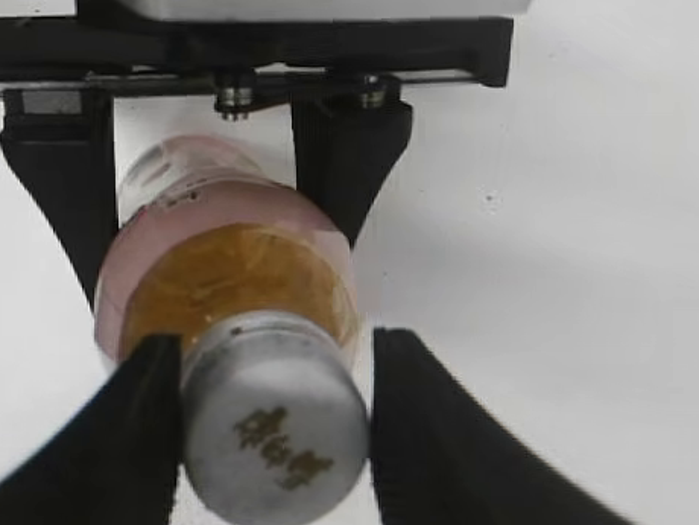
Query: Still short of the bottle @ x=225, y=259 after the jaws advance 70 millimetres straight ahead? Yes or no?
Result: No.
Query: How far are you from the cap? Measure from the fingertips.
Result: 14 millimetres.
Query: how do i move the hand so it points straight at the bottle @ x=225, y=259, left/right and up/down
Result: Left: 10 millimetres, then up: 10 millimetres.
